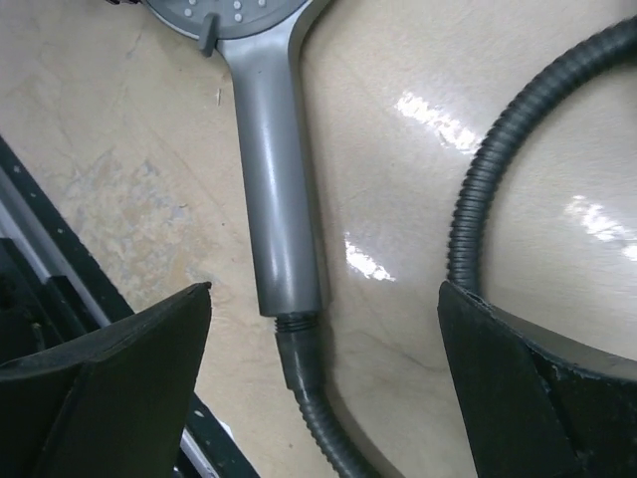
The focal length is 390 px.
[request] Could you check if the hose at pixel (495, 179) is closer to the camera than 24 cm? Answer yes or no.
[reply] yes
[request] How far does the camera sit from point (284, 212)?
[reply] The depth is 17.4 cm.
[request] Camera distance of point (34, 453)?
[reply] I'd estimate 6.3 cm.
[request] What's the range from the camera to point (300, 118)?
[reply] About 18.0 cm.
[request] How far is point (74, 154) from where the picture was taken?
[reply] It's roughly 28.4 cm from the lens.
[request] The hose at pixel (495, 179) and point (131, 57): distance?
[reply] I'd say 24.4 cm.
